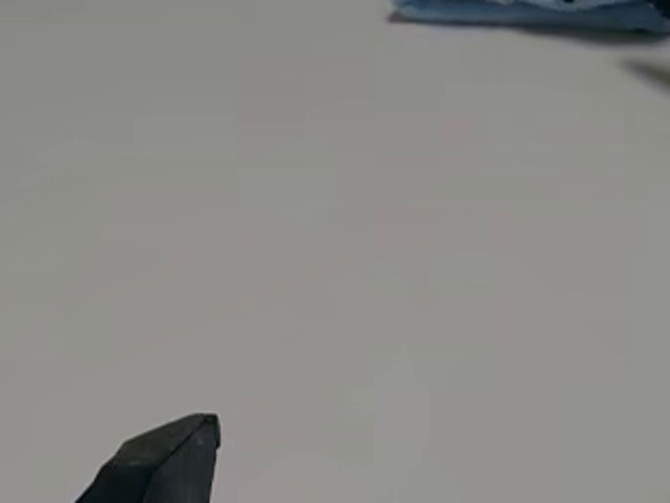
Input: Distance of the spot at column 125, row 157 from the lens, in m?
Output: Its depth is about 0.371 m.
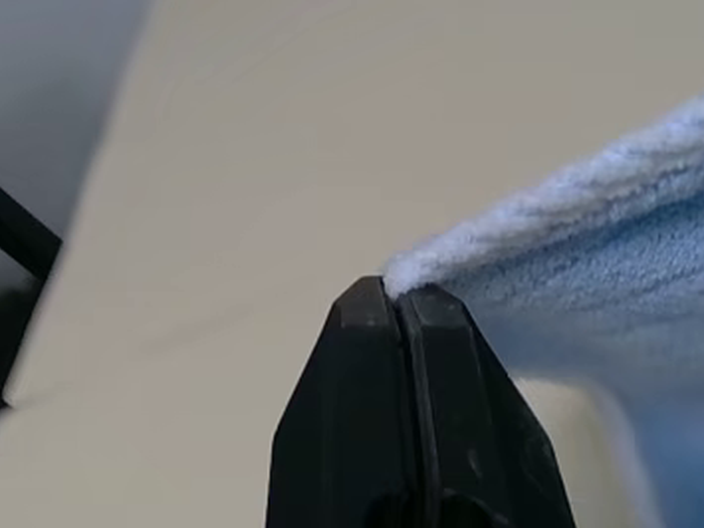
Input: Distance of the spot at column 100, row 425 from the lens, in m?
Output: Its depth is about 0.397 m.
